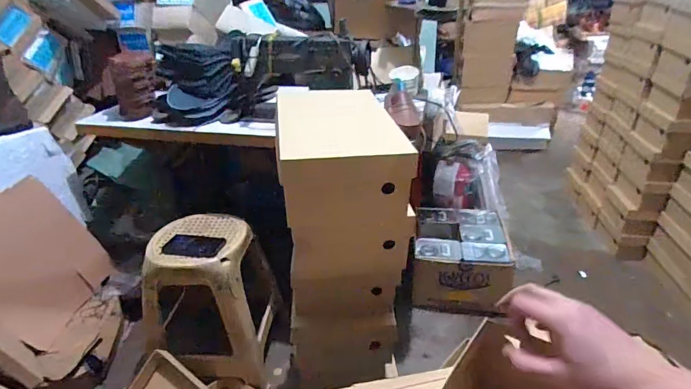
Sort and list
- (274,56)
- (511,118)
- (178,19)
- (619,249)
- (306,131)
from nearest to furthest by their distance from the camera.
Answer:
(306,131), (274,56), (178,19), (619,249), (511,118)

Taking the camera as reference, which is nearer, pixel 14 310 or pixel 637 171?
pixel 14 310

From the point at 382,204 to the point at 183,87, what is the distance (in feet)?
2.73

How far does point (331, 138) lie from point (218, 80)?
0.70 m

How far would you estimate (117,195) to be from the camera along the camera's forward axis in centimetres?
162.1

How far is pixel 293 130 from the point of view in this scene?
668 mm

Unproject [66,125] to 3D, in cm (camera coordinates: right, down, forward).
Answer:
(-100.6, -24.9, 144.1)

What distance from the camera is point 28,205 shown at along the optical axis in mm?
1226

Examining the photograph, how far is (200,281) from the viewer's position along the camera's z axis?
41.05 inches

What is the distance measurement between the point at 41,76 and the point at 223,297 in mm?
991

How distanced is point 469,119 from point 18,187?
1609mm

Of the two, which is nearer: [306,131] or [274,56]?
[306,131]

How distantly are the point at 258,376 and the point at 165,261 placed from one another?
440 mm

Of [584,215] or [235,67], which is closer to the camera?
[235,67]

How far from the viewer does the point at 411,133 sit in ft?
3.49

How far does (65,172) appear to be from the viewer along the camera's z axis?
133.0 cm

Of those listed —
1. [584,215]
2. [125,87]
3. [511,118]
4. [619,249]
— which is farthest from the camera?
[511,118]

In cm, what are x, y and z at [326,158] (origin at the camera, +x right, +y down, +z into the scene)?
(-2.9, -5.5, 60.5)

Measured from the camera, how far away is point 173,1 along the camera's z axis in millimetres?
1390

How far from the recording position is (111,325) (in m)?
1.29

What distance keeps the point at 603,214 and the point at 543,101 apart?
36.85 inches

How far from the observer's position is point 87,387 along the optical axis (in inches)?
46.23

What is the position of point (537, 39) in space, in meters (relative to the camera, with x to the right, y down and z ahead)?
(1.174, -0.951, 2.444)
